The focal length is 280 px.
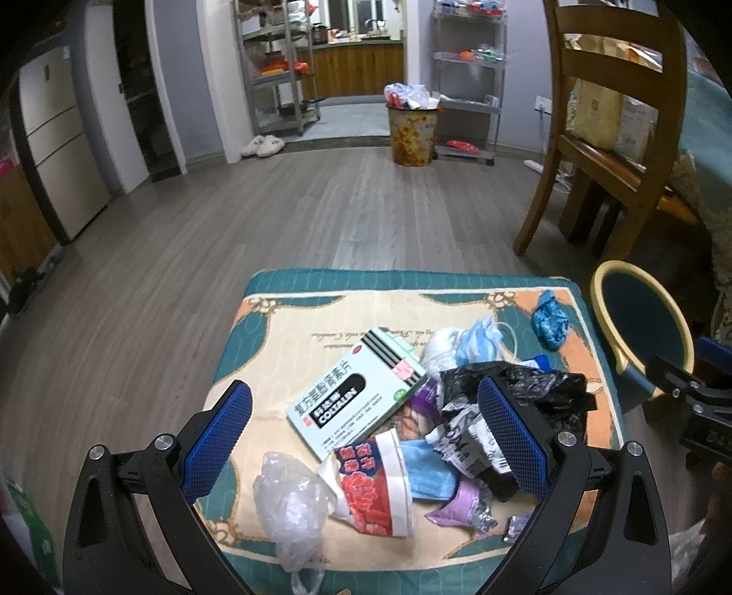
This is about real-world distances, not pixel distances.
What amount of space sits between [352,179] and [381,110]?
5.583 ft

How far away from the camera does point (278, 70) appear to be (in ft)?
4.488

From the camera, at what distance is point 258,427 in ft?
0.850

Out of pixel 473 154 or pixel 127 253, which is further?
pixel 473 154

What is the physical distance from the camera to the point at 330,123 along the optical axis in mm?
1922

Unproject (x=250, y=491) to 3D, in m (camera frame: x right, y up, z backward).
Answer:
(-0.114, -0.185, -0.214)

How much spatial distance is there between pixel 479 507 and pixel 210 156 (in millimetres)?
2031

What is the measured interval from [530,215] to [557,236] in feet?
0.899

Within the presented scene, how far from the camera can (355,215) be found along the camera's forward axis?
930 mm

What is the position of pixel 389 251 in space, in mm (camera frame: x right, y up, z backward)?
(63, 146, -797)

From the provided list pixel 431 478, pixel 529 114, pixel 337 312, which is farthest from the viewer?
pixel 529 114

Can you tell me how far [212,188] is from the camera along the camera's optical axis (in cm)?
124.6

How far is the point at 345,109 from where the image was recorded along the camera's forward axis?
2368 millimetres

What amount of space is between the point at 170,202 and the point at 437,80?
154.1cm

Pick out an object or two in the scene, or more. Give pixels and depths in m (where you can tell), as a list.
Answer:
- grey plank floor (228, 219): 0.990 m
- pale green medicine box (357, 389): 0.251 m
- clear plastic bag (288, 503)
- flowered trash can (411, 135): 1.077 m
- crushed paper cup (374, 485): 0.198 m

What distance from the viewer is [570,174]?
680 millimetres

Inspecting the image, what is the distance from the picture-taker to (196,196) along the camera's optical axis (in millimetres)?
1217

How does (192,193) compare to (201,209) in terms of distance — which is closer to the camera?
(201,209)
